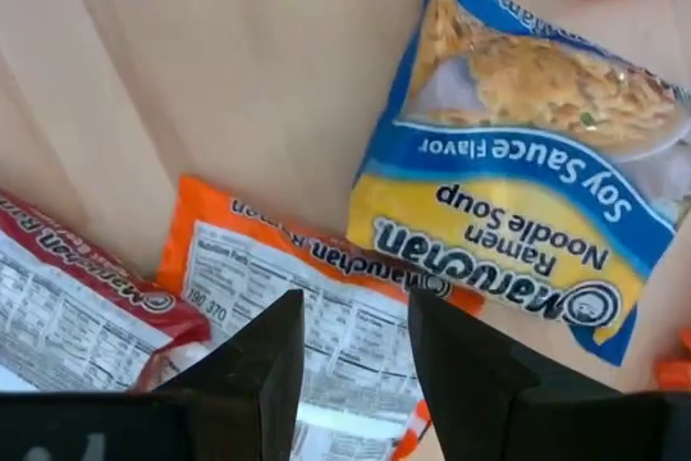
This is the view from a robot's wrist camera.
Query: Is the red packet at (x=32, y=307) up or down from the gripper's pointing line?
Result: down
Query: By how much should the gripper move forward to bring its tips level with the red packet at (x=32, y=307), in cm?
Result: 5.8 centimeters
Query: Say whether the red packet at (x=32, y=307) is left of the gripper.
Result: yes
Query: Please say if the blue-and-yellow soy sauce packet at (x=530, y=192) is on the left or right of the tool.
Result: right
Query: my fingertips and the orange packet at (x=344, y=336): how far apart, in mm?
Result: 71 millimeters
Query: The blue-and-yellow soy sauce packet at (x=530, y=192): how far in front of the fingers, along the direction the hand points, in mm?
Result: 55 millimeters
